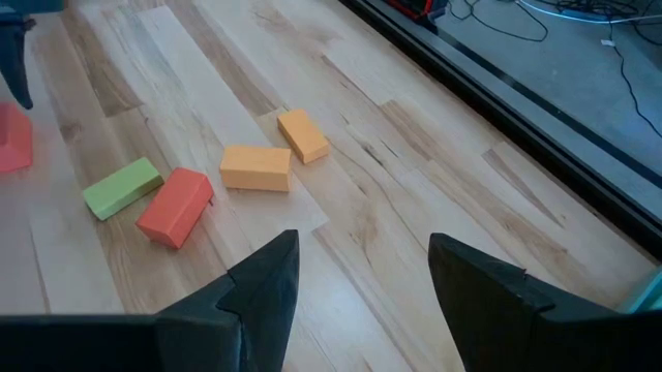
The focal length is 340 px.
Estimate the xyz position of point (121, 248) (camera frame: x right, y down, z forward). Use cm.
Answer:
(-17.9, 5.0, 28.0)

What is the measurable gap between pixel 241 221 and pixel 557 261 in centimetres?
28.2

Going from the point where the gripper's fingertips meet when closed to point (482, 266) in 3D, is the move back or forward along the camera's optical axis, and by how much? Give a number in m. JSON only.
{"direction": "back", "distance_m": 0.030}

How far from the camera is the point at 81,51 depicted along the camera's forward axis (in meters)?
0.419

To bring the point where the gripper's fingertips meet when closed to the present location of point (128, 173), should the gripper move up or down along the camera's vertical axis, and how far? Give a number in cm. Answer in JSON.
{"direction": "up", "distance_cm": 3.3}

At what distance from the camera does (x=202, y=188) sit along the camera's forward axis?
28.8 cm

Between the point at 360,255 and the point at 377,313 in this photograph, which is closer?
the point at 377,313

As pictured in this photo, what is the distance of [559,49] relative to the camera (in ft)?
6.894

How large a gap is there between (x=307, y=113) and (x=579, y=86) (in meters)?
2.149

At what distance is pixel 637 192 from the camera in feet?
1.060

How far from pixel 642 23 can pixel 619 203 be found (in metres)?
2.978

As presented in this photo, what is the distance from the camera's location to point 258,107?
0.381 meters

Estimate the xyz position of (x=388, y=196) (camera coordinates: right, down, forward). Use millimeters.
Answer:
(51, 8, 325)

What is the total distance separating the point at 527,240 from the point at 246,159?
10.46 inches

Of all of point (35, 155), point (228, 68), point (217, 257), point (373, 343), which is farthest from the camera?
point (228, 68)

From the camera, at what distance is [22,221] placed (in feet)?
0.945

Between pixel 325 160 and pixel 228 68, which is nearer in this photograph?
pixel 325 160

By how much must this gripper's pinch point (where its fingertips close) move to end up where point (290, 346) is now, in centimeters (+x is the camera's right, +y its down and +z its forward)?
(-4.4, 9.7, 13.8)

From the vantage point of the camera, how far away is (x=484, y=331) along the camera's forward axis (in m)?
0.075

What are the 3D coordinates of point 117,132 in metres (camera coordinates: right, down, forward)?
(-0.227, -0.059, 0.349)

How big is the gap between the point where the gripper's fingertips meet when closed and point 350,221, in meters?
0.199

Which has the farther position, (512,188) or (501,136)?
(501,136)

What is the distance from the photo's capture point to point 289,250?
3.52 inches

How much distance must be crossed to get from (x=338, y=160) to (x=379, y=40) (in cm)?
22.2

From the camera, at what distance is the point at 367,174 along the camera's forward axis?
339mm

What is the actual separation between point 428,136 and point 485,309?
317 mm

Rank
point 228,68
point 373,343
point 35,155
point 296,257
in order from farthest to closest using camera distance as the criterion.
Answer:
point 228,68
point 35,155
point 373,343
point 296,257
